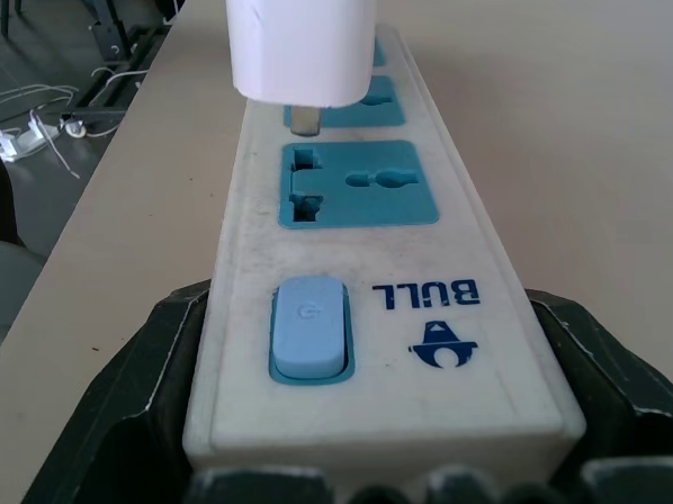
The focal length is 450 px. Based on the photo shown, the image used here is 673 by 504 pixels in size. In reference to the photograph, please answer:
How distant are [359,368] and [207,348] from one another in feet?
0.077

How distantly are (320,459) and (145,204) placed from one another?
0.119 m

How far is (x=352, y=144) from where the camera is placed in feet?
0.349

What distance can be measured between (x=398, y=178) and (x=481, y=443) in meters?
0.058

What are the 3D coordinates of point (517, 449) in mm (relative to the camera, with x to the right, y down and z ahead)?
(25, 28, 63)

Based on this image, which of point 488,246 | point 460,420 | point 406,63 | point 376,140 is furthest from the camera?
point 406,63

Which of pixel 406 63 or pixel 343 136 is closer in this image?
pixel 343 136

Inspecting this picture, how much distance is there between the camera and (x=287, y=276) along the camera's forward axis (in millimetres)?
76

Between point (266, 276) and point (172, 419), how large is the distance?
2.7 centimetres

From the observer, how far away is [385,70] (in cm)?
13.9

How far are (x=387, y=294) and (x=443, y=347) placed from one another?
0.013 m

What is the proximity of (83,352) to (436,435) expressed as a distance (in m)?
0.090

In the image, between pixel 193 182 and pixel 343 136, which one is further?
pixel 193 182

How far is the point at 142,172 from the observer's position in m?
0.163

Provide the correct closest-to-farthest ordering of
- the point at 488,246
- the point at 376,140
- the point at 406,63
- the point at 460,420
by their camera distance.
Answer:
the point at 460,420
the point at 488,246
the point at 376,140
the point at 406,63

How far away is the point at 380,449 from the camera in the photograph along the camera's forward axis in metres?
0.061

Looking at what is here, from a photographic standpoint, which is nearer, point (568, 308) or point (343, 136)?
point (568, 308)

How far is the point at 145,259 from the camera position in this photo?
13.2 centimetres

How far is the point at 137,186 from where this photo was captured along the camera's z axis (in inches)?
6.18

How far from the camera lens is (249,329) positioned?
6.9 cm

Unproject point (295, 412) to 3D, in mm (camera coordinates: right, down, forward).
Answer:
(-6, 22, 61)

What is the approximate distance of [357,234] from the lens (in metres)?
0.084

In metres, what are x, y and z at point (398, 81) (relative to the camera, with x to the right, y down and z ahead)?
(0.019, -0.052, 0.134)
